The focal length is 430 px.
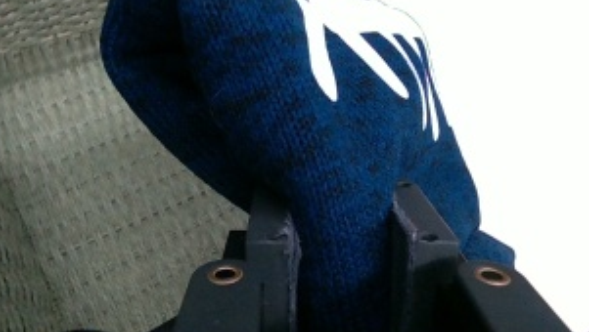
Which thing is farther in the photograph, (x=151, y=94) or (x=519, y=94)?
(x=519, y=94)

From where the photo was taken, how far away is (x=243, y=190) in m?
0.12

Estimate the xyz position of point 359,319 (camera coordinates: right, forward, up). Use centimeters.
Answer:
(1.3, 8.6, -3.2)

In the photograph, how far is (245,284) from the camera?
2.73 inches

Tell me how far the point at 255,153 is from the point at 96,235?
0.949 feet

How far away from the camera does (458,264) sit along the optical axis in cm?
7.7

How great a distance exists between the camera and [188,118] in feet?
0.37

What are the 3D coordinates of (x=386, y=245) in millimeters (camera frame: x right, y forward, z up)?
(19, 89, -17)

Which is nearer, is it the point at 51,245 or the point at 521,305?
the point at 521,305

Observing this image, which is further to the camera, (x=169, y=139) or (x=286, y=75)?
(x=169, y=139)

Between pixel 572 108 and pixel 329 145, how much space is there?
498 mm

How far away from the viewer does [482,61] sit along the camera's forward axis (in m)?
0.48

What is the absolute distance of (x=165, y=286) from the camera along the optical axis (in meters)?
0.33

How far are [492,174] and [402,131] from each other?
350 millimetres

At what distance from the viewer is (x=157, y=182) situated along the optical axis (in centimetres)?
35.8

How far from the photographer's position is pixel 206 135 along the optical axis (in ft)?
0.37

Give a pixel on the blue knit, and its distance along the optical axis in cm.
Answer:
(321, 143), 8.8 cm

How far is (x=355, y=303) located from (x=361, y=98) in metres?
0.05
